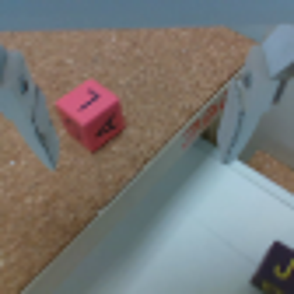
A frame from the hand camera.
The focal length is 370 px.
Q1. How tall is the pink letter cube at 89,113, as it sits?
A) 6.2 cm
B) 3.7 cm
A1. B

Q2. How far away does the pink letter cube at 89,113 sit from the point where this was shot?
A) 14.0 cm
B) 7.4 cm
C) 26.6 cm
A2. C

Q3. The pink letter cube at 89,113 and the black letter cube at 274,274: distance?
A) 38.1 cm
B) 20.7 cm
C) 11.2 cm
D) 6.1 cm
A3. B

